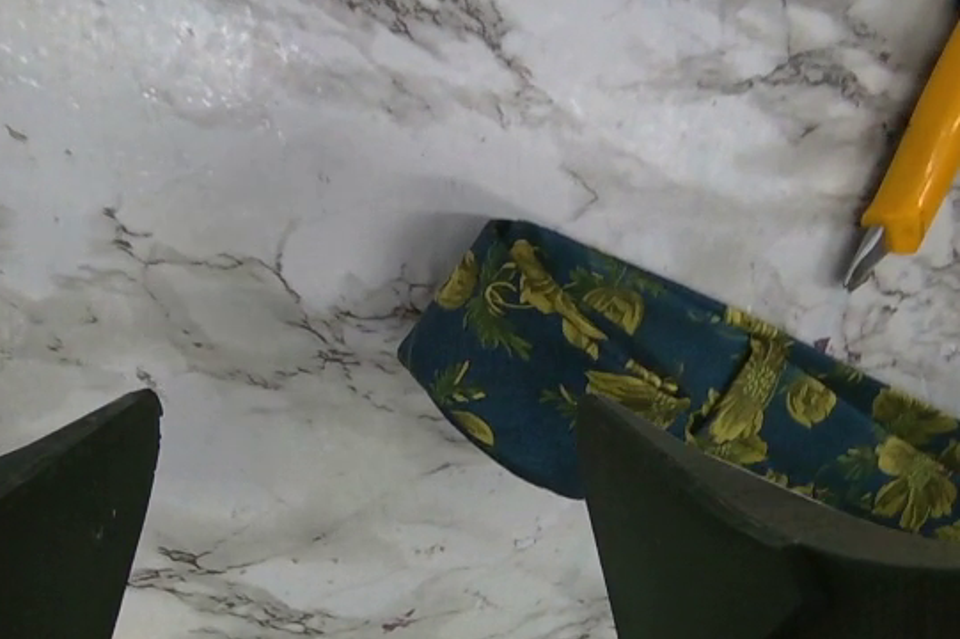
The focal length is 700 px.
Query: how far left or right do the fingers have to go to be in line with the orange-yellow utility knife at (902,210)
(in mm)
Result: My estimate is 183 mm right.
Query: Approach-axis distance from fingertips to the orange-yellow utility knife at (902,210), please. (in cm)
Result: Approximately 10.3 cm.
